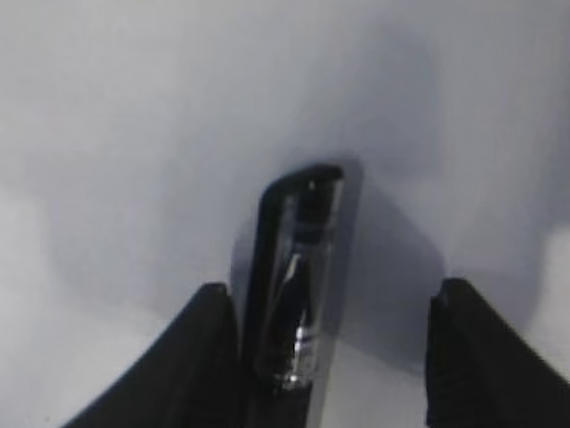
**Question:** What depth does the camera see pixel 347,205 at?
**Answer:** 12 cm

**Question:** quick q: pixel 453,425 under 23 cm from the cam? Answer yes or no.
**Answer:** yes

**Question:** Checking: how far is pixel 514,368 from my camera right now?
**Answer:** 9 cm

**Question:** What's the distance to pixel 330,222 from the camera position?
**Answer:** 12 cm

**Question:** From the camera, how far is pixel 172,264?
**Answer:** 13 cm

